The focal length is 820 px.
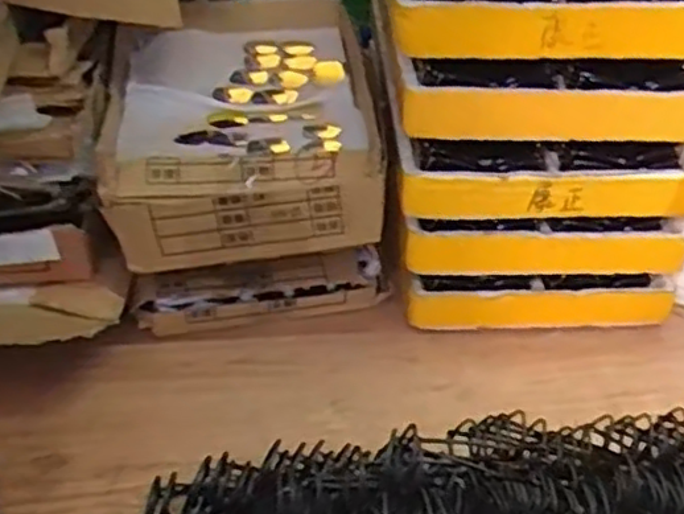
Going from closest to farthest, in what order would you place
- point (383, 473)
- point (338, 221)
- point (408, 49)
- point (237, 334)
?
1. point (383, 473)
2. point (408, 49)
3. point (338, 221)
4. point (237, 334)

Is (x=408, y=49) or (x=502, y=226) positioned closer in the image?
(x=408, y=49)

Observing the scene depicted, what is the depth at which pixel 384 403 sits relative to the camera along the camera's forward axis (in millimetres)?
954

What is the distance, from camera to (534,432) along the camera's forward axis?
81.9 cm

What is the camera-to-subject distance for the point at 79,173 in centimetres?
92.7

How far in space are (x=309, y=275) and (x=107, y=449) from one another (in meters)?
0.325

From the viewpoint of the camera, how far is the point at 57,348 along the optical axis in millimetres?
916

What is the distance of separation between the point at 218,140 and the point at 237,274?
0.616ft

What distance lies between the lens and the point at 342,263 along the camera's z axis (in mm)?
1072

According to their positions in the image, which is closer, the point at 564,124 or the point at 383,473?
the point at 383,473

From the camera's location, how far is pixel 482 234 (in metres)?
1.001

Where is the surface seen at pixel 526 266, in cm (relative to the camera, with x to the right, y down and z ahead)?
(23.8, 1.2, 104.5)

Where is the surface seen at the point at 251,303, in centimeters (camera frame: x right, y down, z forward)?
(-11.2, 5.9, 104.9)

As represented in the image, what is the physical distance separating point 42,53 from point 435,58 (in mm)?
473

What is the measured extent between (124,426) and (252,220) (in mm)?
264

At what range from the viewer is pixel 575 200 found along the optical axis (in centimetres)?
94.7

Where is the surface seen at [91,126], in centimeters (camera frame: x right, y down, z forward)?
(-27.6, -14.3, 96.0)

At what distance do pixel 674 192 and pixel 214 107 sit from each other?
57.8 cm

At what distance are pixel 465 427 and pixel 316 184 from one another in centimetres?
31.9

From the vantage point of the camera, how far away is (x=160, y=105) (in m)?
1.019

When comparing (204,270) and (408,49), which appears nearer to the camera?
(408,49)

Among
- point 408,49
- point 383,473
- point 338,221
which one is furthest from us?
point 338,221

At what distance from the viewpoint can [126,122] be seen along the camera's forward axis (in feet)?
3.278
